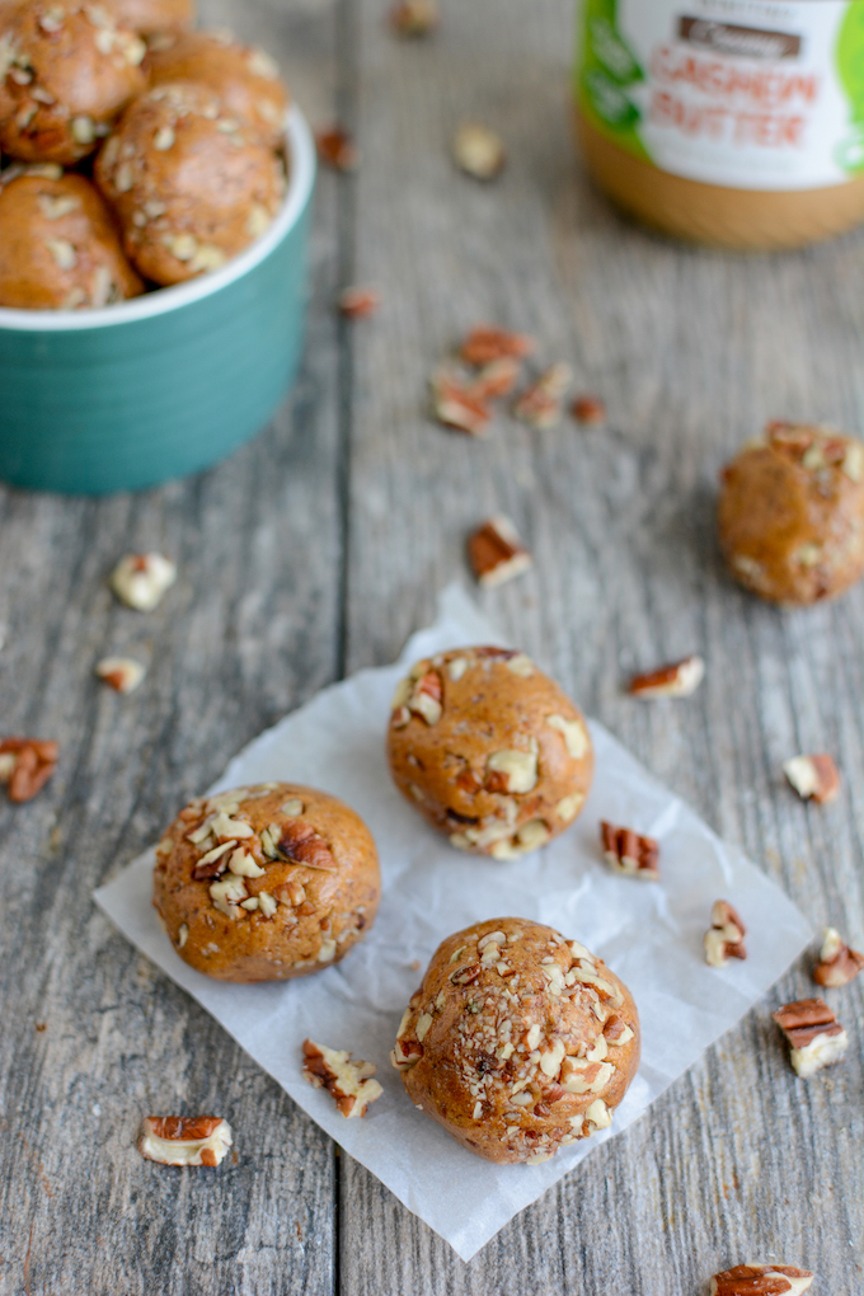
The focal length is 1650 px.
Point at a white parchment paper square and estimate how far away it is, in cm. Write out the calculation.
Location: (459, 902)
Edge pixels: (107, 912), (796, 954)
Apparent size = √((796 - 107)² + (954 - 912)²) = 690 px
Physical size ≈ 13.0 cm
Distance = focal length × physical size / apparent size = 1650 × 13.0 / 690 = 31.1 cm
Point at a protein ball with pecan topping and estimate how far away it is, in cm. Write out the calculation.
Location: (519, 1039)
Edge pixels: (427, 970), (611, 1117)
Apparent size = √((611 - 427)² + (1117 - 970)²) = 236 px
Physical size ≈ 3.9 cm
Distance = focal length × physical size / apparent size = 1650 × 3.9 / 236 = 27.3 cm
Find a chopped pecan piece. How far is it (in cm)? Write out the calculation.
Location: (186, 1140)
Edge pixels: (140, 1141), (230, 1140)
Apparent size = √((230 - 140)² + (1141 - 1140)²) = 90 px
Physical size ≈ 1.6 cm
Distance = focal length × physical size / apparent size = 1650 × 1.6 / 90 = 29.3 cm
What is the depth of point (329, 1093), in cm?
29.0
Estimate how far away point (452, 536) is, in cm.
37.6
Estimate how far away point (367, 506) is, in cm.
38.2
